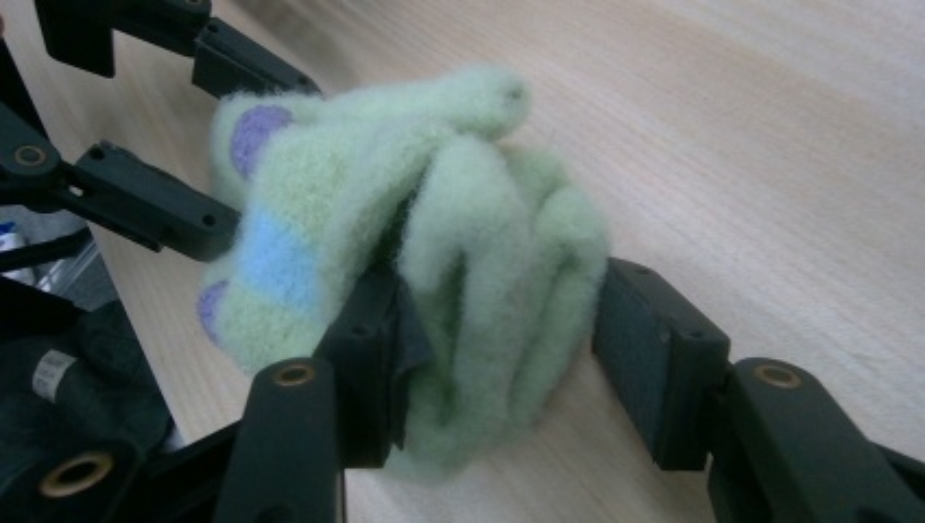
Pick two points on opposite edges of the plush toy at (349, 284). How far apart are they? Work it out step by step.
Actual span ≈ 8.5 cm
Opposite edges: (200, 301), (605, 255)
Span in the image = √((605 - 200)² + (301 - 255)²) = 408 px
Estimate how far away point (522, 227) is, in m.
0.077
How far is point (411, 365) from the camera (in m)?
0.080
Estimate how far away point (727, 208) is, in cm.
10.9
